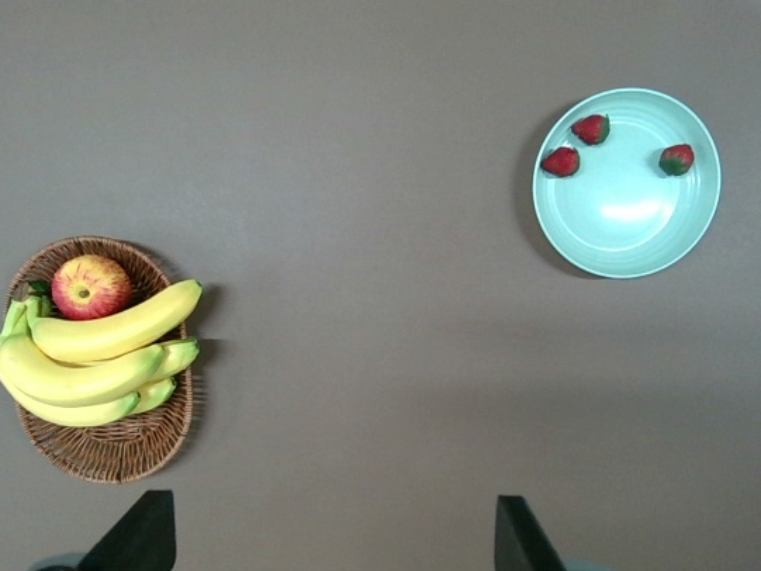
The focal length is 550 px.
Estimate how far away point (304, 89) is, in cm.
59.5
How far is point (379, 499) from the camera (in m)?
0.643
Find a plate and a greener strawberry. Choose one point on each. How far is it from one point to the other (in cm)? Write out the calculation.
Plate: pixel (623, 218), depth ≈ 59.9 cm
Greener strawberry: pixel (677, 158), depth ≈ 56.5 cm
Gap across the image ≈ 7.0 cm
Depth gap = 59.9 - 56.5 = 3.4 cm
Straight-line distance = sqrt(gap across the image^2 + depth gap^2) = sqrt(7.0^2 + 3.4^2) = 7.8 cm
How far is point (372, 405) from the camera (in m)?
0.631
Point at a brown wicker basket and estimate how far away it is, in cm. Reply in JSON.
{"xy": [123, 450], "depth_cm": 62.8}
